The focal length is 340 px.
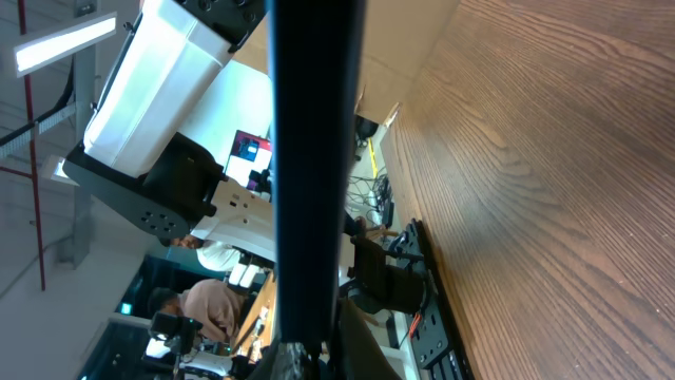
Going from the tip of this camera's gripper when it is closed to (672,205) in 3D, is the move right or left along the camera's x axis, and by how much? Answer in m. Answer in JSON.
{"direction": "right", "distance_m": 0.278}

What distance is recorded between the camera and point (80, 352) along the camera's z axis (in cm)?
432.3

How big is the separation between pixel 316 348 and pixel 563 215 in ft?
1.293

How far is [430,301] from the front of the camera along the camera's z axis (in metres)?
0.492

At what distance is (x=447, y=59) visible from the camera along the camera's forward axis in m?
0.790

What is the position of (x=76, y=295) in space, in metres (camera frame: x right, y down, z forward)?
(-3.568, 1.475, 4.682)

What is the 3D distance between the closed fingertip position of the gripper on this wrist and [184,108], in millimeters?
231

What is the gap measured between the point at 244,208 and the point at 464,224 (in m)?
0.334

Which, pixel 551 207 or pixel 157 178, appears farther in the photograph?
pixel 551 207

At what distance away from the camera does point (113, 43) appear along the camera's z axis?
12.756 ft

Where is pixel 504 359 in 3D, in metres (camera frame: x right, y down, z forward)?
(0.187, 0.188, 0.374)

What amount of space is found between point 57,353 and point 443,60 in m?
5.538

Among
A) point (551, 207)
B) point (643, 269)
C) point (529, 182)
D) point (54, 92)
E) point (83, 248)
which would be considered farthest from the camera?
point (83, 248)

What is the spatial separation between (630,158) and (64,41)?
4158 millimetres

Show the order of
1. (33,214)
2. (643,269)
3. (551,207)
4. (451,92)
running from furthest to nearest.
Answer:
(33,214)
(451,92)
(551,207)
(643,269)

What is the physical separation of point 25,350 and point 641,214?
5.790 meters

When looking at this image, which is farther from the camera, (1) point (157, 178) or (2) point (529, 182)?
(2) point (529, 182)

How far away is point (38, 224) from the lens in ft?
14.115

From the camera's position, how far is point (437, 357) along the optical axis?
444 millimetres

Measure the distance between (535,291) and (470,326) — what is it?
104mm

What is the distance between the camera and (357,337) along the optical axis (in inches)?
2.69

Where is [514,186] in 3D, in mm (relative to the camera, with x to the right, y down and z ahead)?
(238, -3, 452)

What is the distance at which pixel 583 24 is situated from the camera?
0.436 metres

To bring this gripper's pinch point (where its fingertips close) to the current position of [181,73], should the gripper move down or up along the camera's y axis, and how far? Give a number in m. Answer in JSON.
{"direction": "up", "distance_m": 0.118}

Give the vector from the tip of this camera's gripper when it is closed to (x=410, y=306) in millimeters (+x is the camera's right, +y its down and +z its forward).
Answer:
(110, 135, 397)

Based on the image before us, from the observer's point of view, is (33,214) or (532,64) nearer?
(532,64)

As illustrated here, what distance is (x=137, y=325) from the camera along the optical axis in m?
4.804
